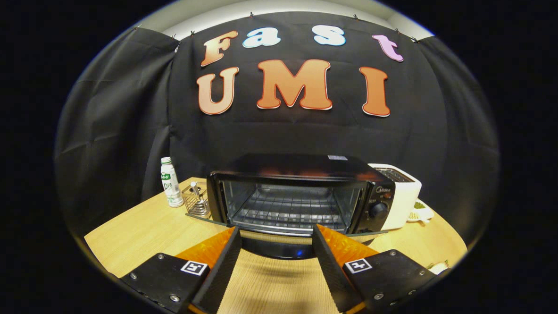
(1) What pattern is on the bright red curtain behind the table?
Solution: The curtain behind the table is black, not bright red.
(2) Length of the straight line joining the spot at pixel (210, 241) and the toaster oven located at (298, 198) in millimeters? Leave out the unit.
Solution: 325
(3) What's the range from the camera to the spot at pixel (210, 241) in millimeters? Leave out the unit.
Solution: 100
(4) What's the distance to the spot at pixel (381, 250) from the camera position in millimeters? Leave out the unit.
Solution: 218
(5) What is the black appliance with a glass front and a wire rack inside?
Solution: A toaster oven.
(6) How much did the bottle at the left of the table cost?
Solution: Can't tell from the photo.
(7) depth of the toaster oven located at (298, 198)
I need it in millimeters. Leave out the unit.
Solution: 402
